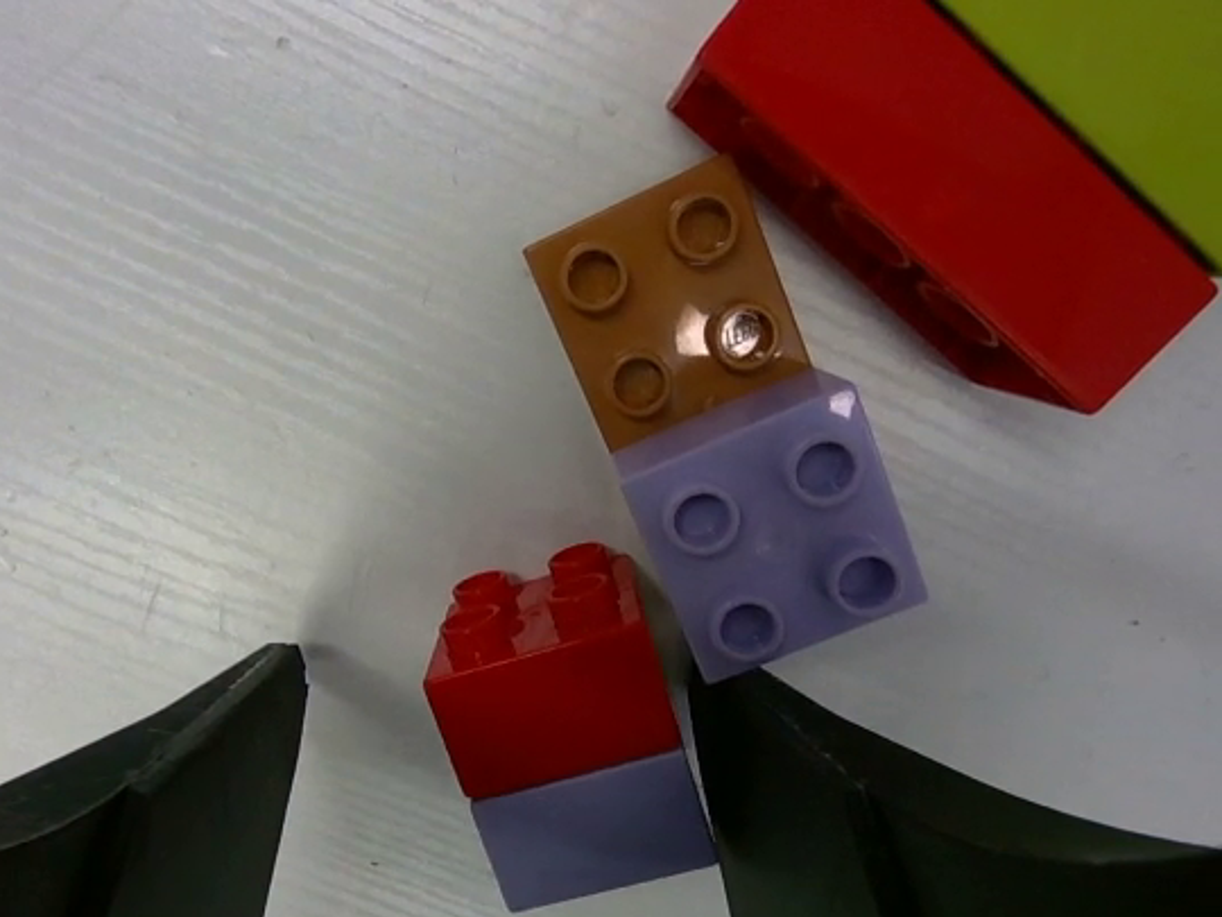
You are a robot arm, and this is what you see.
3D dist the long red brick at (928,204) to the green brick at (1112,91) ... 2 cm
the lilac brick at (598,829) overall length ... 3 cm
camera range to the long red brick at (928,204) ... 10 cm
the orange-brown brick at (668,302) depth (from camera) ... 12 cm
